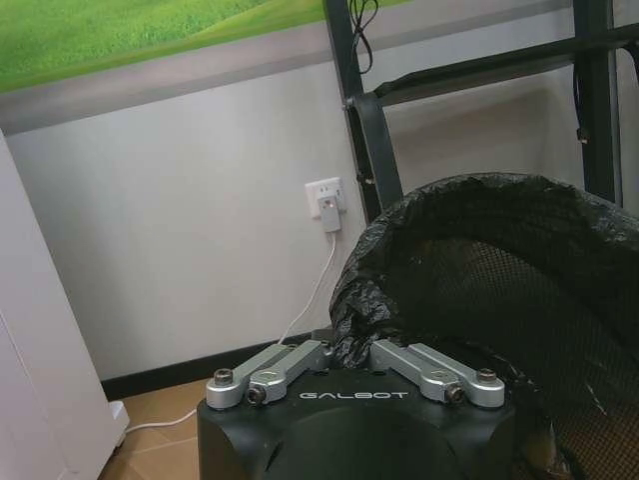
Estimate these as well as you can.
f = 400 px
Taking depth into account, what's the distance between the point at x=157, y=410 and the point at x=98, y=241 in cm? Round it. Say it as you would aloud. Forty-two centimetres
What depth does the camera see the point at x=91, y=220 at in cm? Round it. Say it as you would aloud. Ninety-two centimetres
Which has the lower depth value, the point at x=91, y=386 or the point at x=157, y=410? The point at x=91, y=386
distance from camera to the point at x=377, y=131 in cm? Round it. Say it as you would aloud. Sixty-six centimetres
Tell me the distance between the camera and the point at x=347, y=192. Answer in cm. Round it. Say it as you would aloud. Ninety-four centimetres
